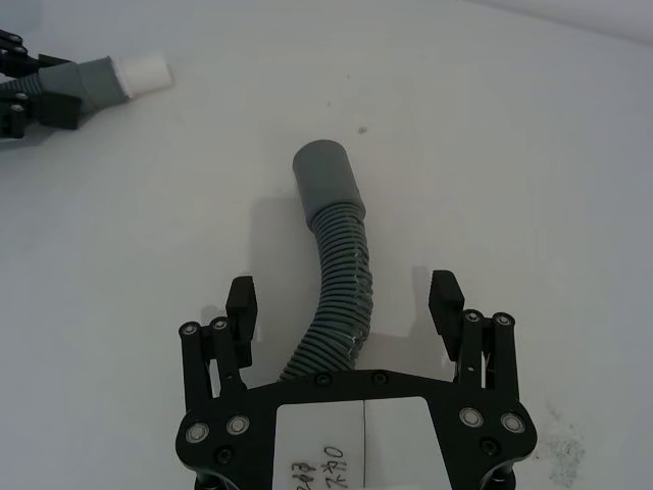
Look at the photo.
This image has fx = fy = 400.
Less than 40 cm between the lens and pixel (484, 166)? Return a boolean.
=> true
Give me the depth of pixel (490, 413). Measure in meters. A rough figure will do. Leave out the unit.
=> 0.11
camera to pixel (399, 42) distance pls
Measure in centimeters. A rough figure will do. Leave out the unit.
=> 24
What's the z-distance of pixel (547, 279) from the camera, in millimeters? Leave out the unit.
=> 175
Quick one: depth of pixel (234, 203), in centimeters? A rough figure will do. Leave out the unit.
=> 19
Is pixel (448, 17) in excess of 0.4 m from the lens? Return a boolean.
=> false
